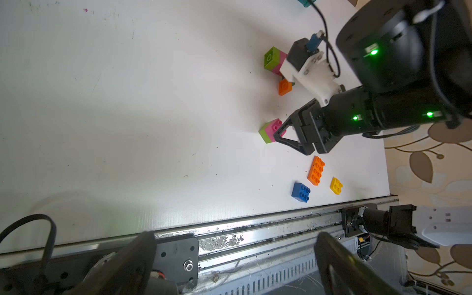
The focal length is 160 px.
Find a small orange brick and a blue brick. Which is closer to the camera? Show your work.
Small orange brick: pixel (315, 171), depth ≈ 40.5 cm
Blue brick: pixel (300, 192), depth ≈ 36.3 cm
Compare the depths: 36.3 < 40.5
Answer: blue brick
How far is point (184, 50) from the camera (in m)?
0.288
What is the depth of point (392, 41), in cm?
14.4
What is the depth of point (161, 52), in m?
0.269
